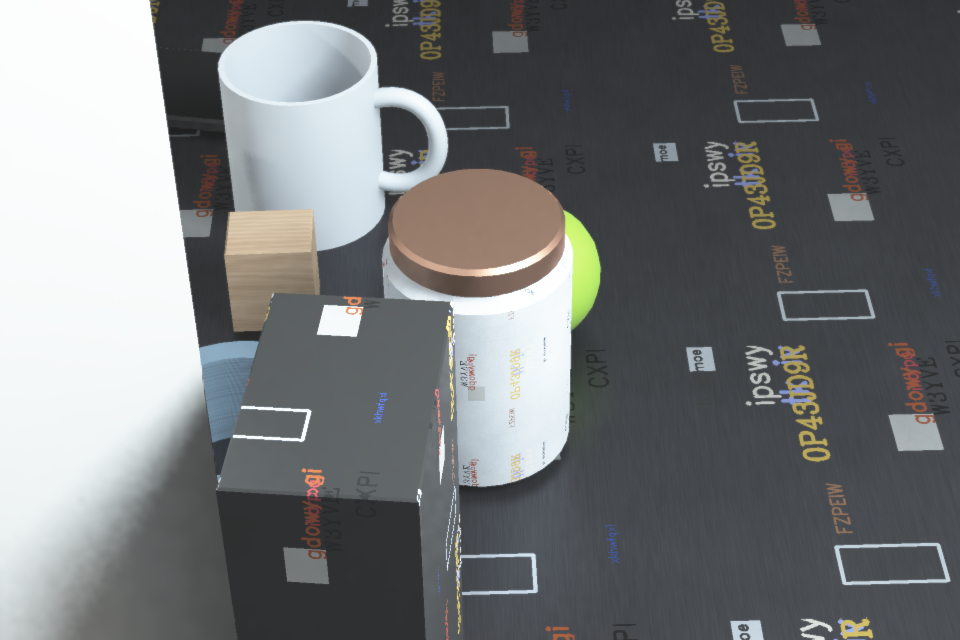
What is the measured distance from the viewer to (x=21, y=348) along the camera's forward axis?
0.618 metres

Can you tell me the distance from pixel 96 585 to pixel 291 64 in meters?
0.398

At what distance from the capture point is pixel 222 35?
1.170 meters

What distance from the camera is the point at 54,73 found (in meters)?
0.572

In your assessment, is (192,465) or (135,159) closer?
(135,159)

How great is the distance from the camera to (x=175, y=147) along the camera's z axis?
1.077 metres

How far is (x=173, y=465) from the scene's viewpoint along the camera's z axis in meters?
0.691

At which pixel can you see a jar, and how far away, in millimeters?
(499, 310), 793 millimeters

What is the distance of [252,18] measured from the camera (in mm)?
1185

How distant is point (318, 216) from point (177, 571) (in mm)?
306

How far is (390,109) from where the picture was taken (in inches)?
43.46

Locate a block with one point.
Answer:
(268, 261)

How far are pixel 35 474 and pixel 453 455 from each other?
15.2cm

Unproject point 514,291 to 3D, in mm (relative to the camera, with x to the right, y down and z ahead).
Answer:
(14, -12, 793)

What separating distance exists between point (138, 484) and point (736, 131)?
19.96 inches

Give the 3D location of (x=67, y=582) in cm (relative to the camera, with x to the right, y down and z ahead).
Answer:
(-14.9, 9.5, 68.7)

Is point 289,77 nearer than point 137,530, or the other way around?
point 137,530

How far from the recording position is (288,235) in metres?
0.929

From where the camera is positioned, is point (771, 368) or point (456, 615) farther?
point (771, 368)
